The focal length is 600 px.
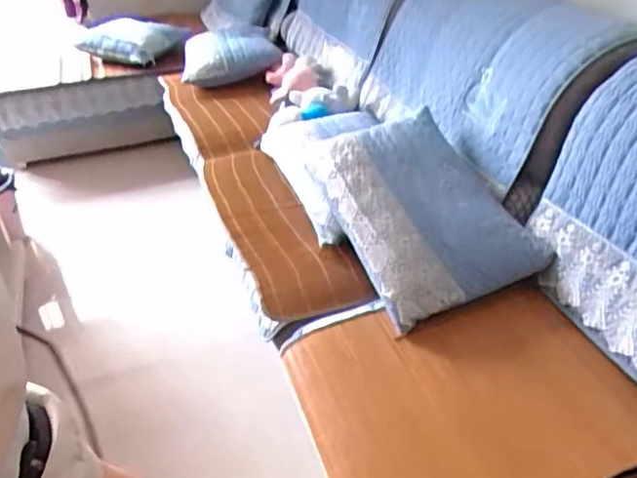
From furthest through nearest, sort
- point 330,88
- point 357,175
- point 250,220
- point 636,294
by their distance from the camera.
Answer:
point 330,88 → point 250,220 → point 357,175 → point 636,294

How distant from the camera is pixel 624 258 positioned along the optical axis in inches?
48.40

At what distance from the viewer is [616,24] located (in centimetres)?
138.2

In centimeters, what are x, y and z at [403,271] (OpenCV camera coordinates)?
(19.3, 7.4, 136.9)

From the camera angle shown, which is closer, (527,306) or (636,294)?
(636,294)

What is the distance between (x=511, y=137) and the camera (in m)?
1.540

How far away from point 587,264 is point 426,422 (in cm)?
48.9

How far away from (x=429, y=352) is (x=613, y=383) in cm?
35.8

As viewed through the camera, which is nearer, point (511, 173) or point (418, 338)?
point (418, 338)

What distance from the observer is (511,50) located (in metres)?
1.549

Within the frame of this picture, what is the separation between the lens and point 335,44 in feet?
8.058

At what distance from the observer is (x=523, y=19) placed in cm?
155.9

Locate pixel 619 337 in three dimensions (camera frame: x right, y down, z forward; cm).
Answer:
(60.4, 19.6, 120.7)

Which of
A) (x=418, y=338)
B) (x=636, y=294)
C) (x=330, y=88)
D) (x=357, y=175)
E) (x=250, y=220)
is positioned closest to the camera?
(x=636, y=294)

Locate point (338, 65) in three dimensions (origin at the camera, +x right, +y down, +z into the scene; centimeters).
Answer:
(7.9, -70.1, 243.8)

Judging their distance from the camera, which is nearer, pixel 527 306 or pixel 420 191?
pixel 527 306

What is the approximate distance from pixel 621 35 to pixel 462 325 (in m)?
0.742

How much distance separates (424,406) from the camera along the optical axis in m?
1.228

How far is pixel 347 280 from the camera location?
1518 mm

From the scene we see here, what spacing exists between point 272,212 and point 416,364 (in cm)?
70.3

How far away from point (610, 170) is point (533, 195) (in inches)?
10.21

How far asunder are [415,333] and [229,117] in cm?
133.3

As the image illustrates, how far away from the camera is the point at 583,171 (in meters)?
1.327
